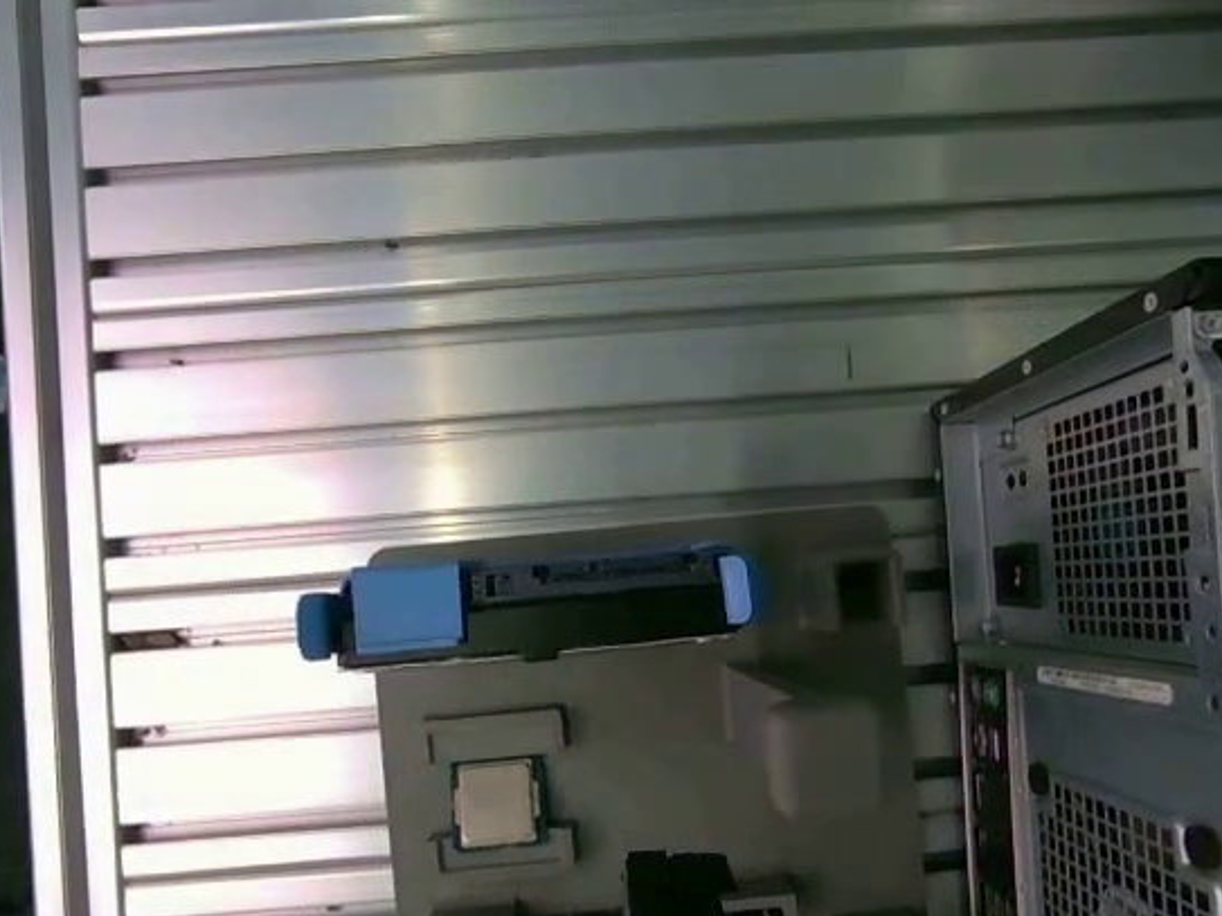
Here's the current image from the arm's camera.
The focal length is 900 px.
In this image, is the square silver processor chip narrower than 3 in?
Yes.
